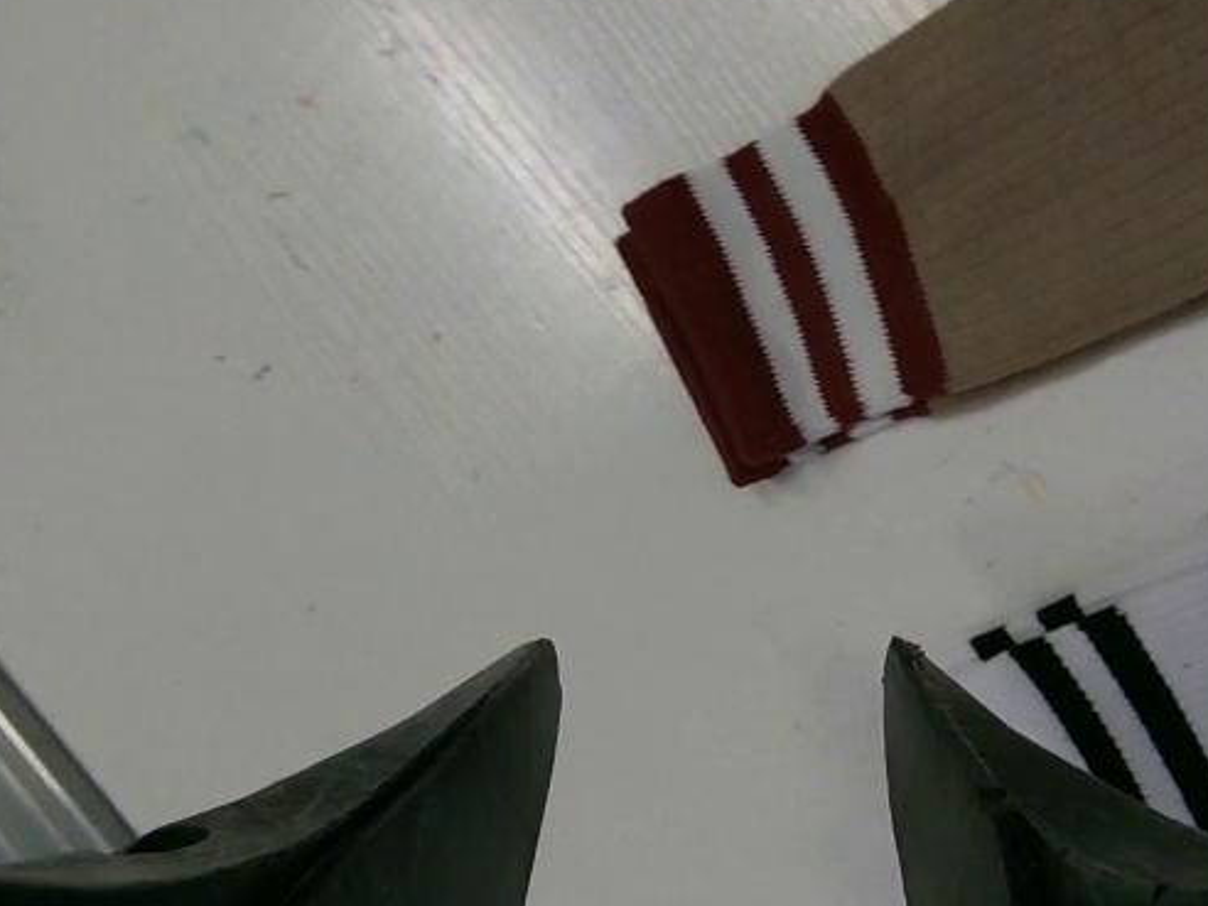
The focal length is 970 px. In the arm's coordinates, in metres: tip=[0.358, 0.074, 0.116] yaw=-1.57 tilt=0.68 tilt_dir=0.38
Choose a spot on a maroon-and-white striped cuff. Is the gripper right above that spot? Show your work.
Maroon-and-white striped cuff: pixel (767, 256)
Going straight down, the gripper lands at: (851, 520)
Error right in the picture ≈ -0.020 m
Error up in the picture ≈ 0.065 m
Picture right, in the arm's axes = (cos(yaw), sin(yaw)) = (cos(-1.57), sin(-1.57)) = (0.001, -1.000)
Picture up, in the arm's axes = (-sin(yaw), cos(yaw)) = (1.000, 0.001)
Move = error right * picture right + error up * picture up = -0.020 * (0.001, -1.000) + 0.065 * (1.000, 0.001) = (0.065, 0.020) m
New position = tip + move = (0.358, 0.074) + (0.065, 0.020) = (0.423, 0.094) m
Distance to move = sqrt(0.065^2 + 0.020^2) = 0.068 m
Lined up (within 0.02 m)? 0.068 >= 0.02, so no
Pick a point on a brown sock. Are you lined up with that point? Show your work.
Brown sock: pixel (1088, 146)
Going straight down, the gripper lands at: (851, 520)
Error right in the picture ≈ 0.050 m
Error up in the picture ≈ 0.087 m
Picture right, in the arm's axes = (cos(yaw), sin(yaw)) = (cos(-1.57), sin(-1.57)) = (0.001, -1.000)
Picture up, in the arm's axes = (-sin(yaw), cos(yaw)) = (1.000, 0.001)
Move = error right * picture right + error up * picture up = 0.050 * (0.001, -1.000) + 0.087 * (1.000, 0.001) = (0.087, -0.050) m
New position = tip + move = (0.358, 0.074) + (0.087, -0.050) = (0.445, 0.024) m
Distance to move = sqrt(0.087^2 + (-0.050)^2) = 0.100 m
Lined up (within 0.02 m)? 0.100 >= 0.02, so no
